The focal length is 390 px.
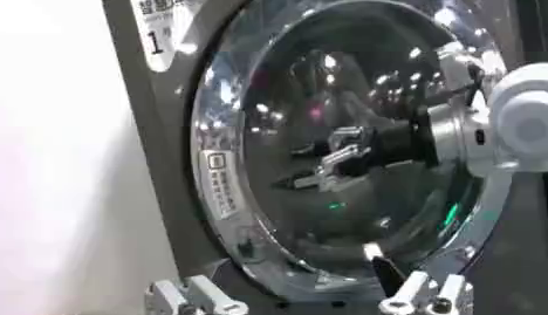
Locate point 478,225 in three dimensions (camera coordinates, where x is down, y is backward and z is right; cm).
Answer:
(11.8, -65.2, 35.6)

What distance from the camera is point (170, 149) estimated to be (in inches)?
23.13

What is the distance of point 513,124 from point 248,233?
1.202 ft

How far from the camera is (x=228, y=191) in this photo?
22.07 inches

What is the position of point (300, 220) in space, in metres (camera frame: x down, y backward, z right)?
(0.106, -0.641, 0.044)

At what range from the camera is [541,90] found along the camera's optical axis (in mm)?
355

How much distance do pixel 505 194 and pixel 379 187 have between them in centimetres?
22.5

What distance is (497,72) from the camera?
0.644 meters

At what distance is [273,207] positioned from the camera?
2.057 feet

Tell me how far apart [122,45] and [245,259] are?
0.367 meters

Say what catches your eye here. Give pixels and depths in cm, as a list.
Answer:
- dryer door (357,87): 64.3 cm

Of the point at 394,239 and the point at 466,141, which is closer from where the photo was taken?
the point at 466,141

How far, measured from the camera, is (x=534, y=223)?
0.715m

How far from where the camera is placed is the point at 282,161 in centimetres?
62.4

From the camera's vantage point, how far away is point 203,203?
56.3 cm

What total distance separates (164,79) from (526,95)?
0.461 m
